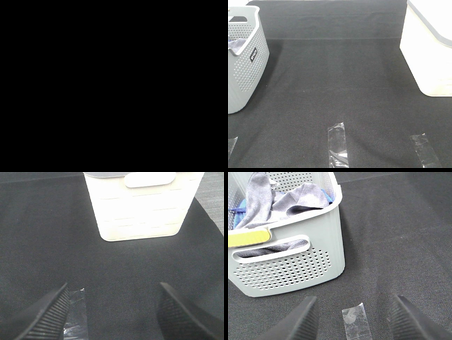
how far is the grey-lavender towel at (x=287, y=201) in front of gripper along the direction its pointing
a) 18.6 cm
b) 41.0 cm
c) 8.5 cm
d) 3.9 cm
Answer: b
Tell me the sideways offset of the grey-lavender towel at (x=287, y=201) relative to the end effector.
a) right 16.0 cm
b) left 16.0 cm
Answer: b
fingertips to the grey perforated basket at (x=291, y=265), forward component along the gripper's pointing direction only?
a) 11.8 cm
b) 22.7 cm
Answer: b
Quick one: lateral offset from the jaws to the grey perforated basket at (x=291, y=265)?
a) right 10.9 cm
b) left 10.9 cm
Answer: b
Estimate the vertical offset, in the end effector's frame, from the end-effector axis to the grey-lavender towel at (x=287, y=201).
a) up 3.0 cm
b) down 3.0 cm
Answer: a
